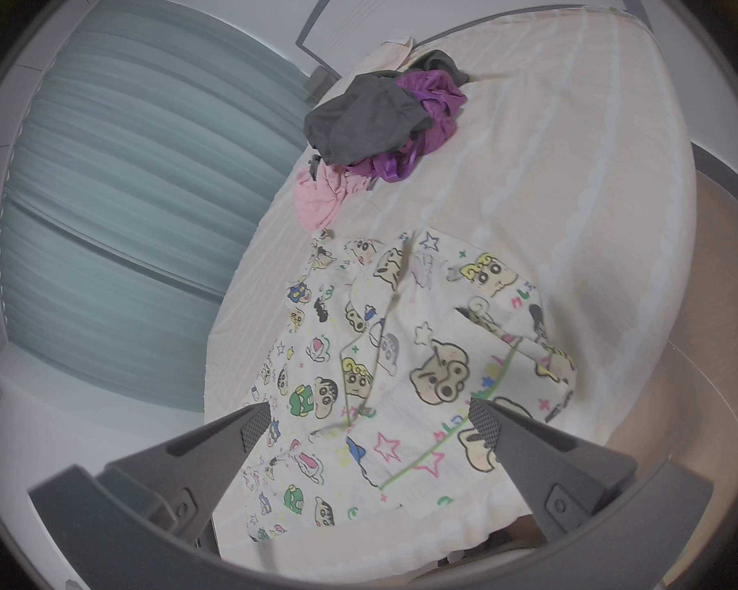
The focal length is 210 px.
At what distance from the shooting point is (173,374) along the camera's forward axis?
4.730 feet

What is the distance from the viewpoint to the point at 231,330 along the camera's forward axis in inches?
30.24

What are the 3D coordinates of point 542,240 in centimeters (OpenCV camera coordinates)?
(14.2, -4.5, 14.2)

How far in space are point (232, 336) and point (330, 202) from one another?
26.11 inches

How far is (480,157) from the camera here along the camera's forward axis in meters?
0.21

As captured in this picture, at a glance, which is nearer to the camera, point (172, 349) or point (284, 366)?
point (284, 366)

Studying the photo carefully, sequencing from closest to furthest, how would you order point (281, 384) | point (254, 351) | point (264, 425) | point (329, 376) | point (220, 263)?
point (264, 425) → point (329, 376) → point (281, 384) → point (254, 351) → point (220, 263)

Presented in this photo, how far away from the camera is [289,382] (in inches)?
12.68

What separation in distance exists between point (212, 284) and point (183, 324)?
1.473ft

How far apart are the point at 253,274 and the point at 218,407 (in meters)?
0.53

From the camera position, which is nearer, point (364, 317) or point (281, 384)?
point (364, 317)

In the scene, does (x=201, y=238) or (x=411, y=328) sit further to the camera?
(x=201, y=238)

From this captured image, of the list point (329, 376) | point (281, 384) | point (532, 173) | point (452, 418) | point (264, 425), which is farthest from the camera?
point (281, 384)

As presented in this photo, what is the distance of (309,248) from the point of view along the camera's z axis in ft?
1.46

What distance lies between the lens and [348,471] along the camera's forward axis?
0.565 feet

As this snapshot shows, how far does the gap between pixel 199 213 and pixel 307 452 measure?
159.7 centimetres

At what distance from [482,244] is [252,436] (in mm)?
216

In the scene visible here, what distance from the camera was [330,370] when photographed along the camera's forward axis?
0.26 metres

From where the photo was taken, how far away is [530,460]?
0.147ft

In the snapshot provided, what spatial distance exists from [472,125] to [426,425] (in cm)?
36.5

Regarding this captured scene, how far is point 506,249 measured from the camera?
0.16m

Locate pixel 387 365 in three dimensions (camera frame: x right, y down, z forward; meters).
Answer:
(0.018, 0.070, 0.206)

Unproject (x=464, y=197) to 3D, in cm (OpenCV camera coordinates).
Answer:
(10.6, -10.8, 21.0)
